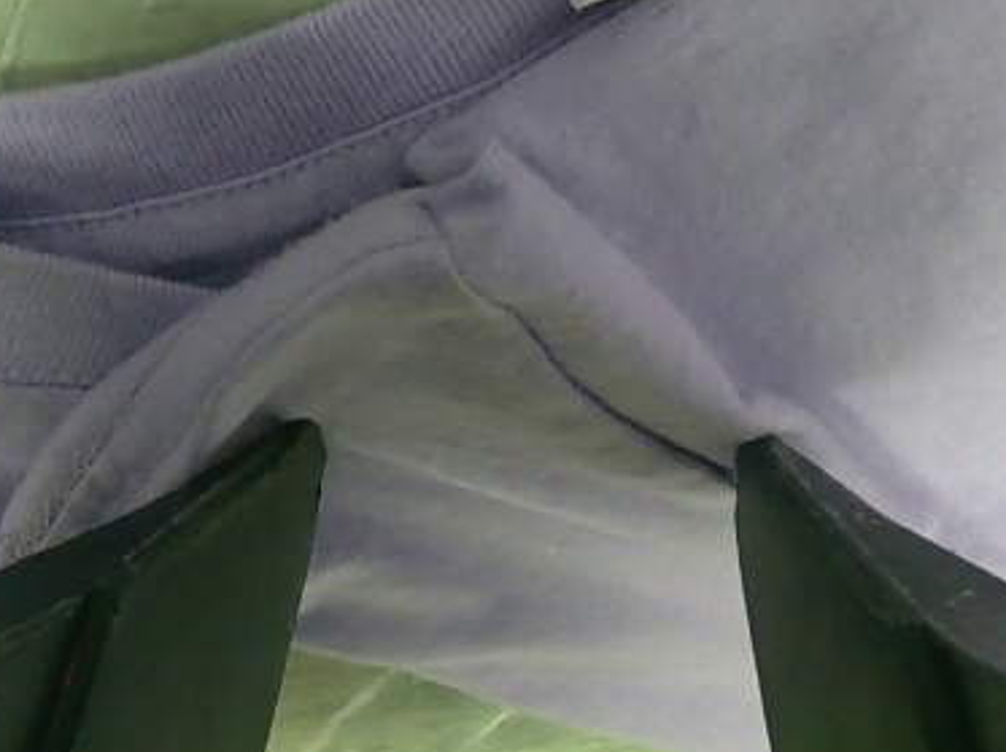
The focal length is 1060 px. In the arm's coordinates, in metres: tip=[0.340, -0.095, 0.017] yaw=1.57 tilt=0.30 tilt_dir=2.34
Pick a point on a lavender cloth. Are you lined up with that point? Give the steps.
Lavender cloth: at (1001, 190)
Where the gripper would land: (520, 450)
Offset right in the picture ≈ 0.066 m
Offset up in the picture ≈ 0.034 m
Picture right, in the arm's axes = (cos(yaw), sin(yaw)) = (cos(1.57), sin(1.57)) = (0.001, 1.000)
Picture up, in the arm's axes = (-sin(yaw), cos(yaw)) = (-1.000, 0.001)
Move = offset right × picture right + offset up × picture up = 0.066 × (0.001, 1.000) + 0.034 × (-1.000, 0.001) = (-0.034, 0.066) m
Goal = tip + move = (0.340, -0.095) + (-0.034, 0.066) = (0.306, -0.029) m
Length of the move = √((-0.034)² + 0.066²) = 0.074 m
Lined up (within 0.02 m)? 0.074 ≥ 0.02, so no
